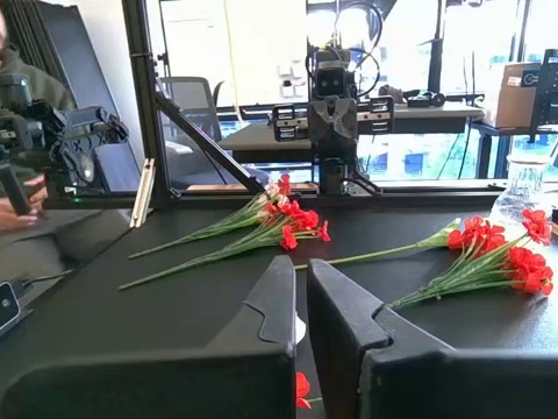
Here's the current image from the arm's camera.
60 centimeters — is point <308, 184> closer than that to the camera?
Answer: No
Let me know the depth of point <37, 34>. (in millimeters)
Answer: ~2539 millimeters
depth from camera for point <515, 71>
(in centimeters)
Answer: ~205.9 centimeters
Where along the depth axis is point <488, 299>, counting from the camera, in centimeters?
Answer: ~42.5 centimeters
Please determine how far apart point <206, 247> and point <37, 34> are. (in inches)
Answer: ~108.9 inches
